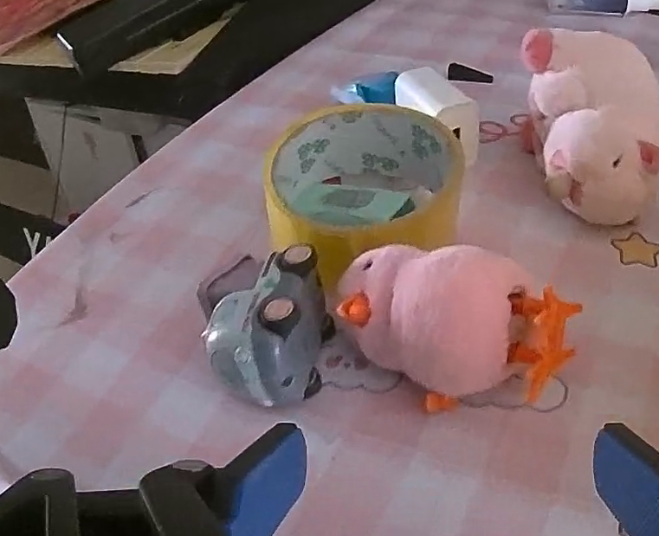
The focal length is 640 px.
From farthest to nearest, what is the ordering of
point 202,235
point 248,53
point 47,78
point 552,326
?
point 47,78
point 248,53
point 202,235
point 552,326

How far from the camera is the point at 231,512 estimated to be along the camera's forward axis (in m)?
0.09

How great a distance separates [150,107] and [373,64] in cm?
18.8

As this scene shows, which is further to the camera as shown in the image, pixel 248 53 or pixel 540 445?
pixel 248 53

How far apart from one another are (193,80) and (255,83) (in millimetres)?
50

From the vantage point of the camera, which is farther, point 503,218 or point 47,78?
point 47,78

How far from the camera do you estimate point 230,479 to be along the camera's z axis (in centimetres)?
9.8

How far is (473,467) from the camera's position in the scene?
8.44 inches

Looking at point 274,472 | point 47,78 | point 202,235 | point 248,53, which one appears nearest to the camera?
point 274,472

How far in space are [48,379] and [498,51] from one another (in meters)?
0.39

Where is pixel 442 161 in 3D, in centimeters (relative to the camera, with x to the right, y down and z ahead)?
(5.0, -4.8, 28.6)

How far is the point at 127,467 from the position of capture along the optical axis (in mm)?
233

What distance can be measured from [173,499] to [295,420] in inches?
6.20

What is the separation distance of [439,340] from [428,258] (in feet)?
0.10

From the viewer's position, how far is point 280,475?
0.363 feet

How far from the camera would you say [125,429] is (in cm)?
24.7

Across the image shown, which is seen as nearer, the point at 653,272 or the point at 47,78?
the point at 653,272

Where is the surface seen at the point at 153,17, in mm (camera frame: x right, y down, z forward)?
(-153, -207, 502)

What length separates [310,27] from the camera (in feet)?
1.71

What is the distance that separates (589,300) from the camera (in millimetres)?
264

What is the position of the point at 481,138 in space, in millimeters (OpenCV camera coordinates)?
(88, -77, 370)

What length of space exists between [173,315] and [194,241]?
0.05 m

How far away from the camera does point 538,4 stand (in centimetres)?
54.4
